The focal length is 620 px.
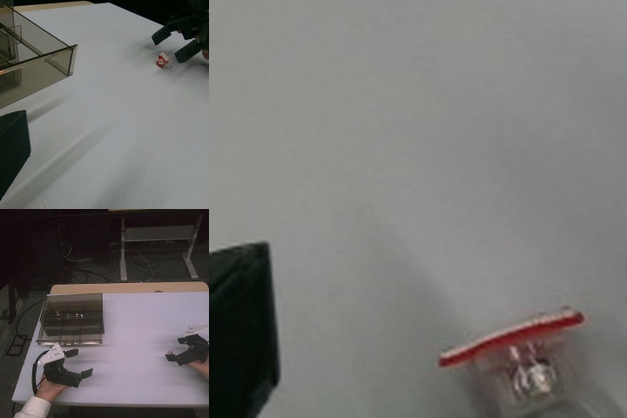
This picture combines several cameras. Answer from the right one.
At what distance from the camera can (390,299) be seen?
0.133 metres

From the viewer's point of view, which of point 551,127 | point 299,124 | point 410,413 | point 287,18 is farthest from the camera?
point 287,18

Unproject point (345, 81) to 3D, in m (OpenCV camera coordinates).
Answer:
(-0.018, -0.033, 0.166)

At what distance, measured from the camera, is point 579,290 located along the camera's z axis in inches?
4.77

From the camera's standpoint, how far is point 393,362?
12.6 centimetres

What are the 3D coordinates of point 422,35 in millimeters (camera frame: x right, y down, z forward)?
(2, -46, 167)

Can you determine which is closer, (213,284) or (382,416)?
(213,284)

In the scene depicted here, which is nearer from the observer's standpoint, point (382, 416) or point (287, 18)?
point (382, 416)

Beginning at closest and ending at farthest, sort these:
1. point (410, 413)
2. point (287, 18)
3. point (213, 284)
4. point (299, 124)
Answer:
point (213, 284)
point (410, 413)
point (299, 124)
point (287, 18)

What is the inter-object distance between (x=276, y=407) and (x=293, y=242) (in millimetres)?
37

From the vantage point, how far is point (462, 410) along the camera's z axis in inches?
4.61

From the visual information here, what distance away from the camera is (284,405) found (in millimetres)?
128

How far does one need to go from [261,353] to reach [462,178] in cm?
6.9

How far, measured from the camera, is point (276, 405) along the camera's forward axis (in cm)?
12.9

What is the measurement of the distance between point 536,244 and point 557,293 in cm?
1.2

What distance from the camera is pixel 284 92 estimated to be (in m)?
0.170

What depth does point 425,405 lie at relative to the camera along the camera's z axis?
0.120m

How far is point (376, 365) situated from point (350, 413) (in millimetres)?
10

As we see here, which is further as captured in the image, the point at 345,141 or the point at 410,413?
the point at 345,141

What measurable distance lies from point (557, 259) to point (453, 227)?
2.4 centimetres

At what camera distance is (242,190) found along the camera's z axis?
158 millimetres

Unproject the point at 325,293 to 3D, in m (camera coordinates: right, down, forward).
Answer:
(-0.019, 0.018, 0.138)

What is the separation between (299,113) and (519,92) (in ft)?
0.186
